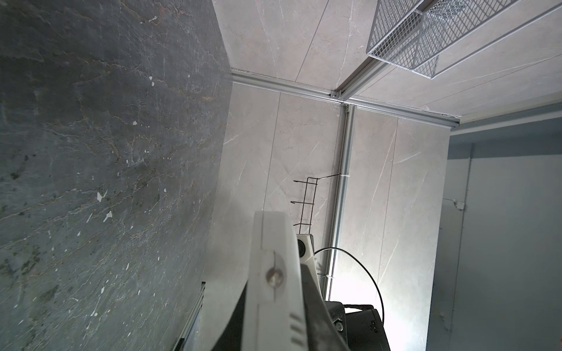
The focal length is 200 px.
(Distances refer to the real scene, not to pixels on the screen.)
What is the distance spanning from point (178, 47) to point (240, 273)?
0.72 meters

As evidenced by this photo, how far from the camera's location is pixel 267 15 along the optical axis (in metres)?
0.45

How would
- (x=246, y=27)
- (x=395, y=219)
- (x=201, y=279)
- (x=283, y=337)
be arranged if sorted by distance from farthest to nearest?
1. (x=395, y=219)
2. (x=201, y=279)
3. (x=246, y=27)
4. (x=283, y=337)

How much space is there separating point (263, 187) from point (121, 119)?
603mm

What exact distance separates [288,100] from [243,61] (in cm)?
21.7

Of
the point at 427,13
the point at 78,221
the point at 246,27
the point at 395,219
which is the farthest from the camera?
the point at 395,219

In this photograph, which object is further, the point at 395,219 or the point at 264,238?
the point at 395,219

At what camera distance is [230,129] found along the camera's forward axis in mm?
757

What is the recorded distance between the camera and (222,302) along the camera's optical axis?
2.467ft

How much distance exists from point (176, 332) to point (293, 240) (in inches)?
22.93

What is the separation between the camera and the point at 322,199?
796 millimetres

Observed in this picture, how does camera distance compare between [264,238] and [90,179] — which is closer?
[264,238]

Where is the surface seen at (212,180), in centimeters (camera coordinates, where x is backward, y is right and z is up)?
(-62.2, -21.5, -4.2)

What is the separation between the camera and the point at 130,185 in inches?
8.56

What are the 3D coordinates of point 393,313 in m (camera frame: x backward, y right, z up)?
(-0.821, 0.472, -0.574)

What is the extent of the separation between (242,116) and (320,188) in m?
0.41

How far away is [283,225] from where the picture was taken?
0.08 m

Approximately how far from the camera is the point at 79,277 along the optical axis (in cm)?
16.8

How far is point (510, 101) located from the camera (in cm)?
63.9

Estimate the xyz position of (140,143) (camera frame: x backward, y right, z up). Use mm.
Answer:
(-224, -160, 25)

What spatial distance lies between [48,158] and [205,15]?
339 mm

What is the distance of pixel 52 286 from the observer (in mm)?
145

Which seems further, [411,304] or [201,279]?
[411,304]
